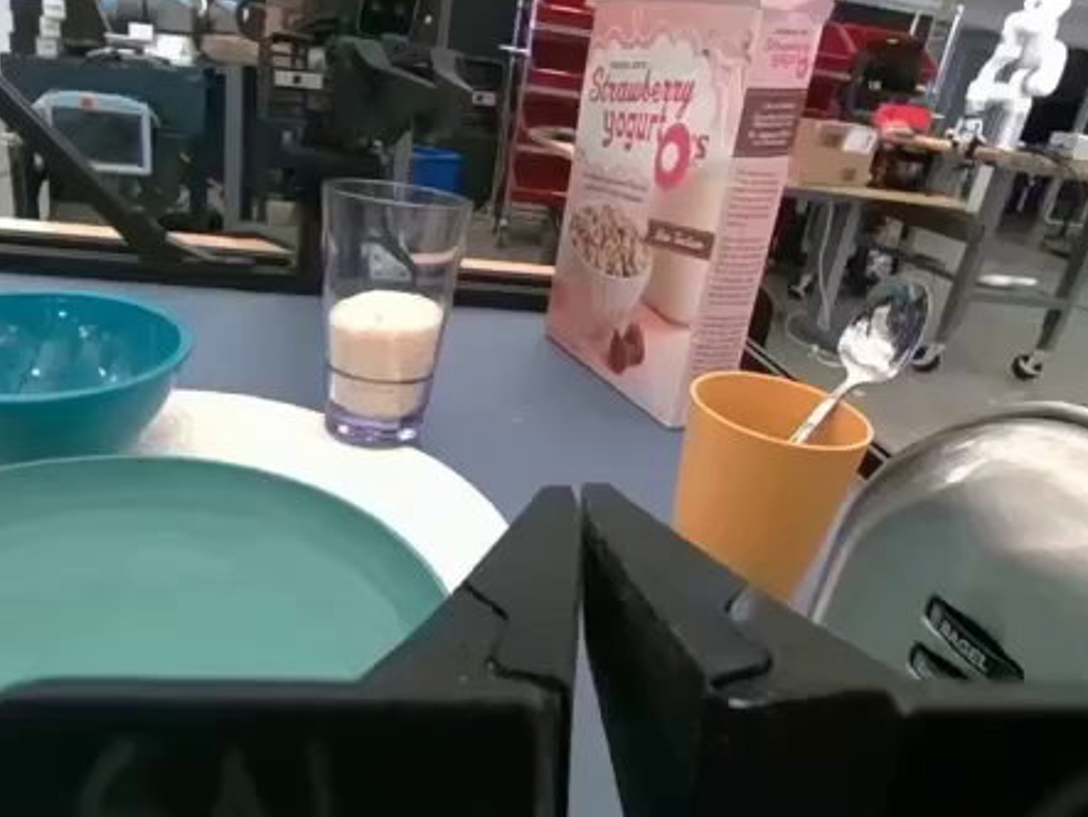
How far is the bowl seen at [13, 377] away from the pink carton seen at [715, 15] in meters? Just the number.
0.463
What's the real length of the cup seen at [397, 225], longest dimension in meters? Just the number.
0.152
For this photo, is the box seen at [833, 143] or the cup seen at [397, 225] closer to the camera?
cup
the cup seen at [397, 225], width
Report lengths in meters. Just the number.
0.068
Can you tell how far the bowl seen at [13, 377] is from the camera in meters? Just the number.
0.435
